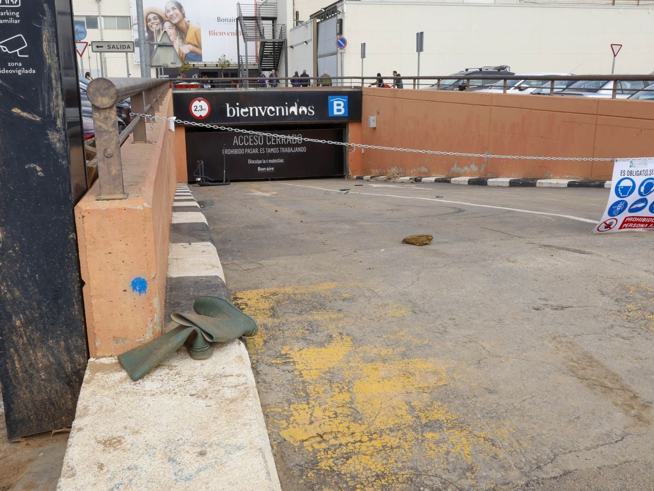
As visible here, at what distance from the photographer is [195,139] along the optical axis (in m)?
24.6

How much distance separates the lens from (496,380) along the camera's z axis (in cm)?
334

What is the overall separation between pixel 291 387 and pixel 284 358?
0.34 meters

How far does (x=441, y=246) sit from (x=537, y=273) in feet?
4.14

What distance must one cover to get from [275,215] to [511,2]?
47907mm

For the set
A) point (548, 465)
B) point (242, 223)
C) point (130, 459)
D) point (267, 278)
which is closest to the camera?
point (130, 459)

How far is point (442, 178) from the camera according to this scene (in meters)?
19.0

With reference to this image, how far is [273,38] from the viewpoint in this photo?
172 feet

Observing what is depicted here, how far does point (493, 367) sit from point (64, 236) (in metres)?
2.34

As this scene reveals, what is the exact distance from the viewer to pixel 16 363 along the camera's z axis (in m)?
2.96

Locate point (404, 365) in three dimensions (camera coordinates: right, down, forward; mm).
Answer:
(430, 670, 3489)

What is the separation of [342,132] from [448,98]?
7412mm

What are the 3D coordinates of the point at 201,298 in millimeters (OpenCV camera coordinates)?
(-703, 297, 3478)

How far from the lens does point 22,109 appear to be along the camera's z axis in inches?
109

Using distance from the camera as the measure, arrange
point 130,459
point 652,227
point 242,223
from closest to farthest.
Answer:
point 130,459
point 652,227
point 242,223

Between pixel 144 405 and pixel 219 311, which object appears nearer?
pixel 144 405

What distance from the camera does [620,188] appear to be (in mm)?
6671

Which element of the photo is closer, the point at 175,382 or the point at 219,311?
the point at 175,382

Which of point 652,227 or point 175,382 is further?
point 652,227

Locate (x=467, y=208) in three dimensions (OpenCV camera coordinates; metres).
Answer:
(2.14, -0.56, 9.54)

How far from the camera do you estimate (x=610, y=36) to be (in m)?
40.3

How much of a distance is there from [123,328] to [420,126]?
18.5 metres

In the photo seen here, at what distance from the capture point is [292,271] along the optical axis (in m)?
5.37
